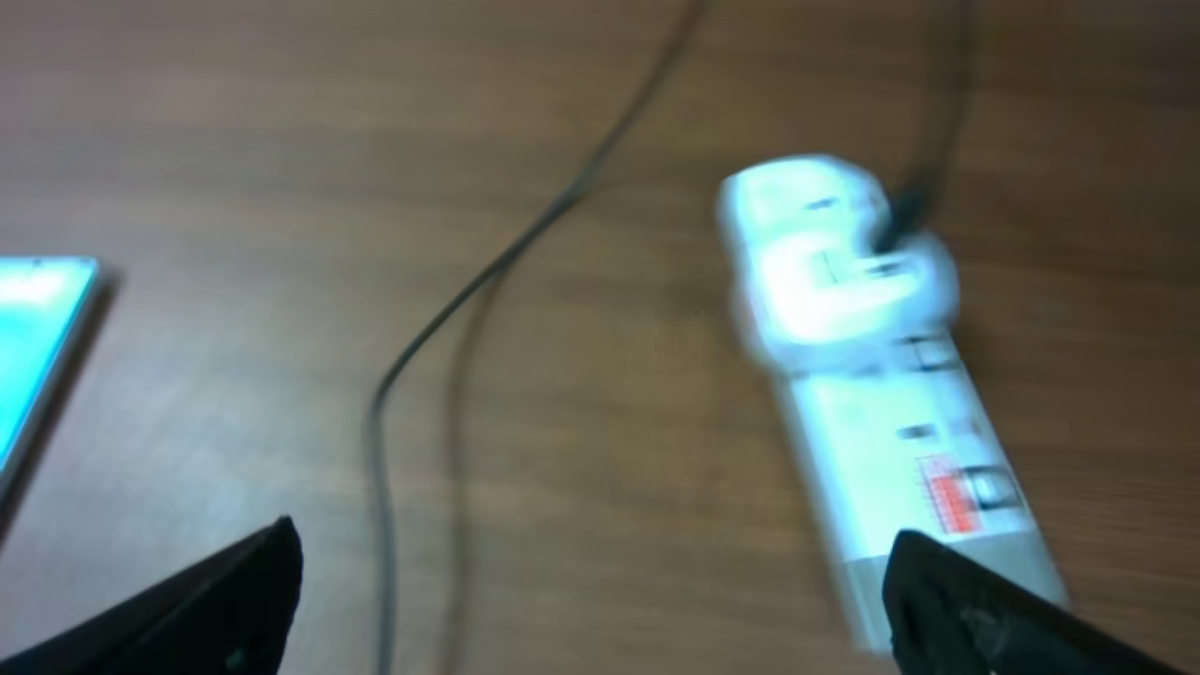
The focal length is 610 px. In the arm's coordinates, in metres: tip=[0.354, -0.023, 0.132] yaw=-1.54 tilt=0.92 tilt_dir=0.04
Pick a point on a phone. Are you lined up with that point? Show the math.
Phone: pixel (51, 287)
Going straight down, the gripper lands at: (599, 618)
Offset right in the image: about -0.263 m
Offset up in the image: about 0.139 m
Image right, in the arm's axes = (cos(yaw), sin(yaw)) = (cos(-1.54), sin(-1.54)) = (0.031, -1.000)
Image up, in the arm's axes = (-sin(yaw), cos(yaw)) = (1.000, 0.031)
Move = offset right * image right + offset up * image up = -0.263 * (0.031, -1.000) + 0.139 * (1.000, 0.031) = (0.131, 0.267) m
New position = tip + move = (0.354, -0.023) + (0.131, 0.267) = (0.485, 0.244) m
Length of the move = sqrt(0.131^2 + 0.267^2) = 0.297 m
Lined up (within 0.02 m)? 0.297 >= 0.02, so no
